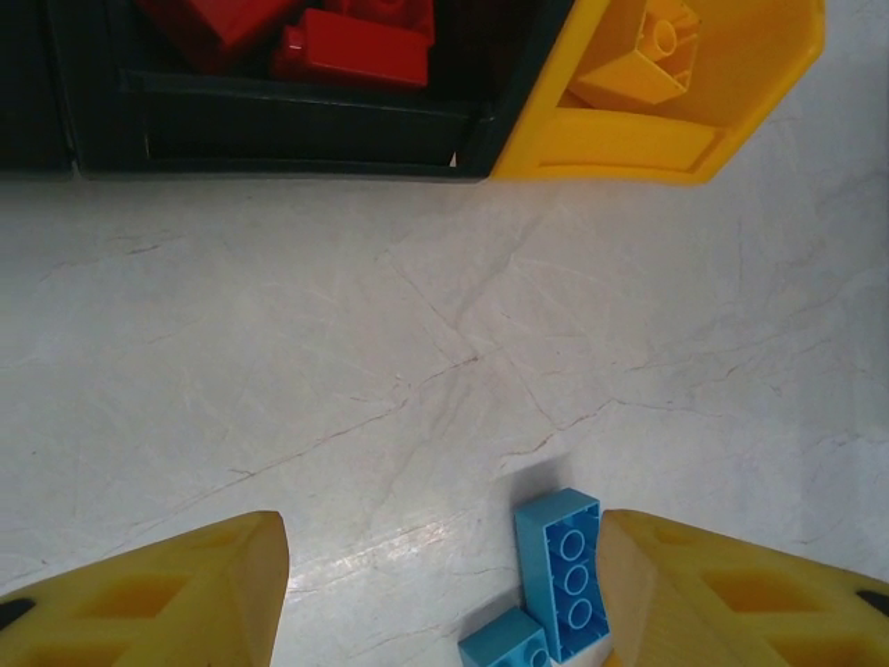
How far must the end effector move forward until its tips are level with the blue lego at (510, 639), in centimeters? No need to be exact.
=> around 8 centimeters
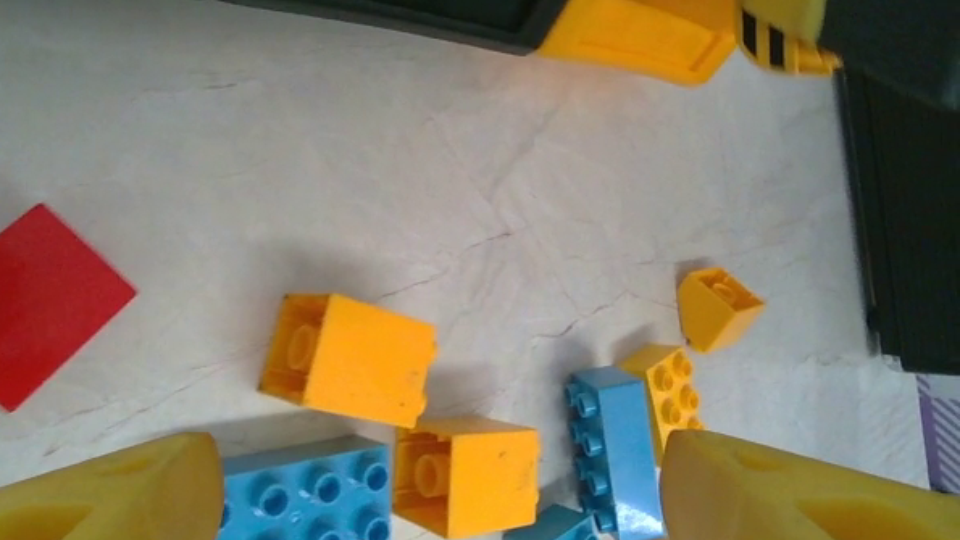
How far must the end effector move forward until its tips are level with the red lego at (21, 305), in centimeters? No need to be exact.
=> around 5 centimeters
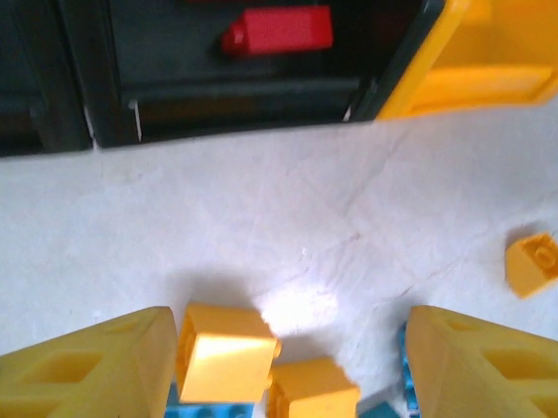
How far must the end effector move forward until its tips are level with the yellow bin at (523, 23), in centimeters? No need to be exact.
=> around 17 centimeters
